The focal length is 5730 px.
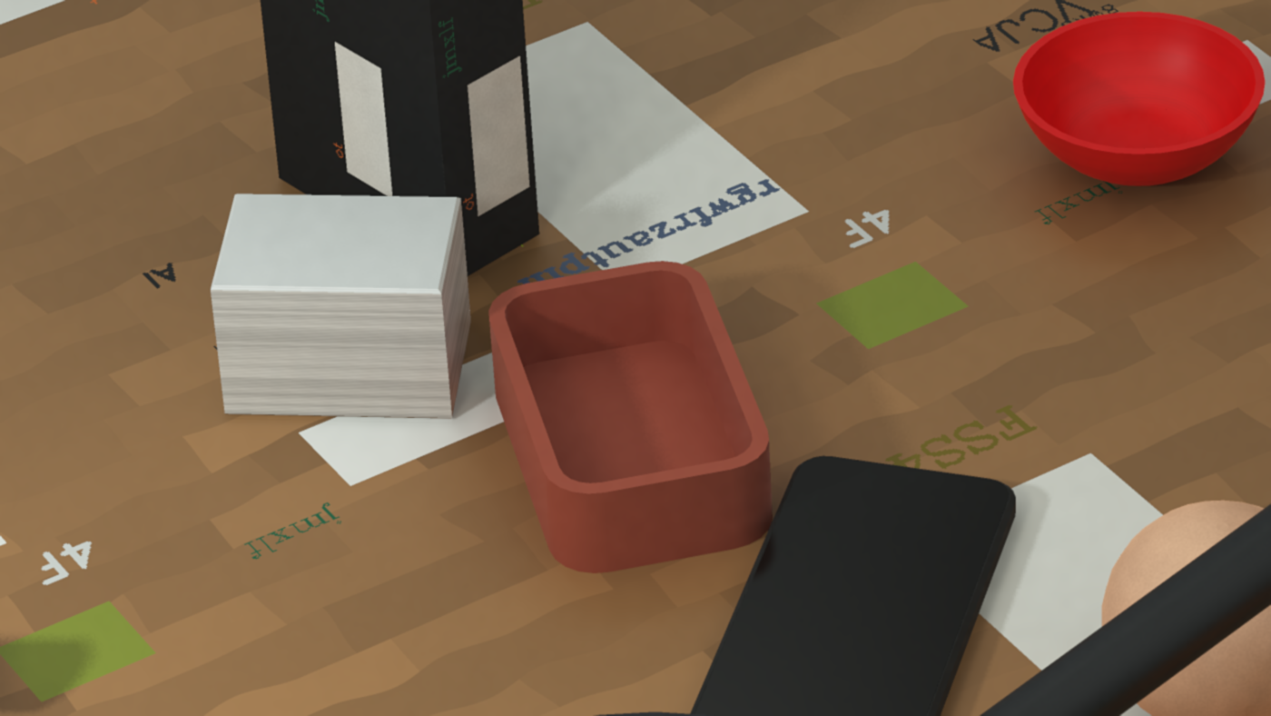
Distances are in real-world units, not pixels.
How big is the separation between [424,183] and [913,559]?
0.722 ft

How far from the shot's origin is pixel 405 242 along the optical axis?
5.727 feet

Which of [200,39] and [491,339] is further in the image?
[200,39]

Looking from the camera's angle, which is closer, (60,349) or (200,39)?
(60,349)

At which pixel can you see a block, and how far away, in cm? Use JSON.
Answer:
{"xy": [341, 305], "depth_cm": 173.2}

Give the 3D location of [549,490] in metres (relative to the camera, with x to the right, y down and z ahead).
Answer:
(-0.025, 0.039, 1.683)

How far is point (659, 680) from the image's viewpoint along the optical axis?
1652mm

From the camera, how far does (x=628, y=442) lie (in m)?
1.737

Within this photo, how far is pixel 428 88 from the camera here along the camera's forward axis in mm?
1768

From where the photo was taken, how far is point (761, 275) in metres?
1.806

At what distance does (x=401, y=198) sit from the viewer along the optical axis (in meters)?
1.764

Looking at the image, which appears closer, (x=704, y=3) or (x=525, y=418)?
(x=525, y=418)

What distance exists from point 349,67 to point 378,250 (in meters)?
0.080

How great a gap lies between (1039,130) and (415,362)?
222 millimetres

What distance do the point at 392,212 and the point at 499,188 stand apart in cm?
5.7

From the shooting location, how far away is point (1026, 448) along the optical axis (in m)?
1.730

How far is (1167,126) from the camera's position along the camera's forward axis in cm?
185.3

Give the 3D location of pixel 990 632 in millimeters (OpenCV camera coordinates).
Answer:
(103, 80, 1662)
